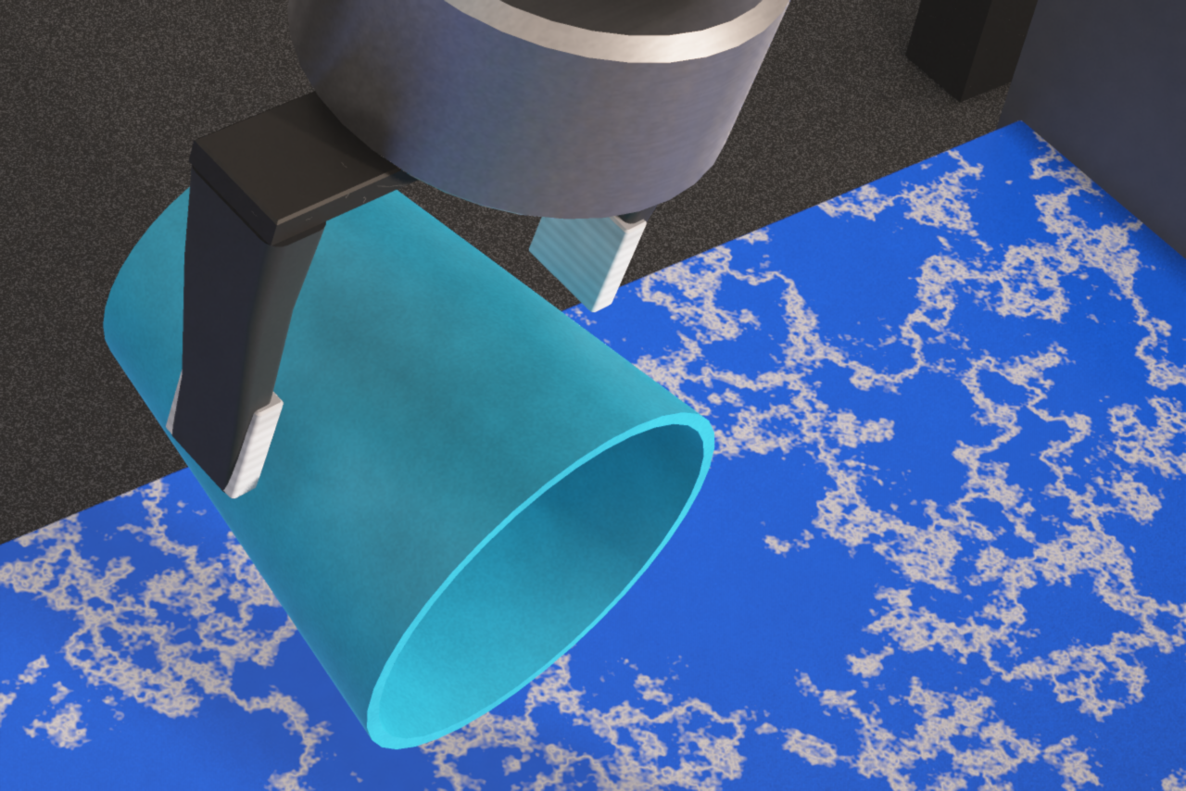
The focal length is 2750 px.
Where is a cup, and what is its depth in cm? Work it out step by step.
Pixel: (431, 463)
Edge pixels: (227, 524), (552, 306)
Size in the image = √((552 − 227)² + (524 − 306)²) = 391 px
Real size ≈ 7.8 cm
Distance = focal length × real size / size in the image = 2750 × 7.8 / 391 = 54.9 cm
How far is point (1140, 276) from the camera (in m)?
1.20
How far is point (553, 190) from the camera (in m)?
0.46
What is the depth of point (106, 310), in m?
0.56
